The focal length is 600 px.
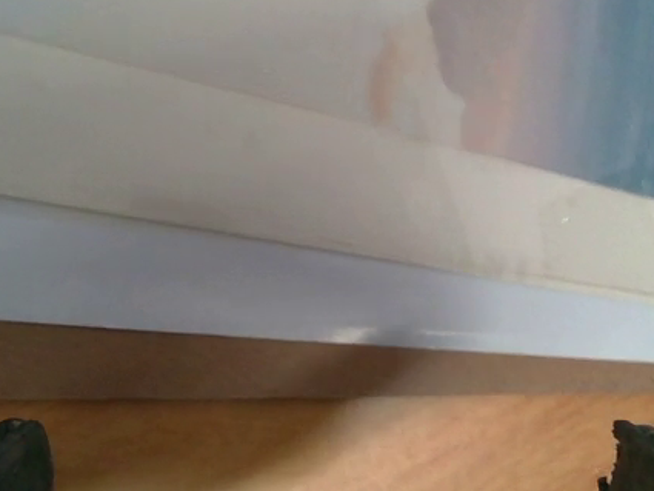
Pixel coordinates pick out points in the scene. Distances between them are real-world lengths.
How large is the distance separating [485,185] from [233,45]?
60 millimetres

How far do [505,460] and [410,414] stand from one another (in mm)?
28

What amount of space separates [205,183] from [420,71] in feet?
0.163

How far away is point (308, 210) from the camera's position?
116 millimetres

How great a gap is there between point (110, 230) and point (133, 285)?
0.034ft

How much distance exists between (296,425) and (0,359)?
5.4cm

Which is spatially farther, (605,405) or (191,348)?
(605,405)

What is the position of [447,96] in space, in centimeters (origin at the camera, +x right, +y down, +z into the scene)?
(2.5, -3.1, 12.5)

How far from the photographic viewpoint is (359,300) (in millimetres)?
121

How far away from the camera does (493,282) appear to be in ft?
0.431

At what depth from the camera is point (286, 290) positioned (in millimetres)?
115

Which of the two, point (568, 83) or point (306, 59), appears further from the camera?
point (568, 83)

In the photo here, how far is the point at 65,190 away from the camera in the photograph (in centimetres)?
10.1

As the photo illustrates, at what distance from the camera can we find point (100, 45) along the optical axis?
10.2 cm

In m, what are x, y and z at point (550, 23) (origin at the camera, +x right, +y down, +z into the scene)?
(0.050, -0.049, 0.133)

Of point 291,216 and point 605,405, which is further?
point 605,405

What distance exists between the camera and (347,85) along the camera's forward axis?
0.117 m

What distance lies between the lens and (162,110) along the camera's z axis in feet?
0.347

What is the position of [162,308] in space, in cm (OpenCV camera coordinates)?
(-2.9, 1.1, 10.7)

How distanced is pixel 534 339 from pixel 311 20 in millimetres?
84

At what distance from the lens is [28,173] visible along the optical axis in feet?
0.324
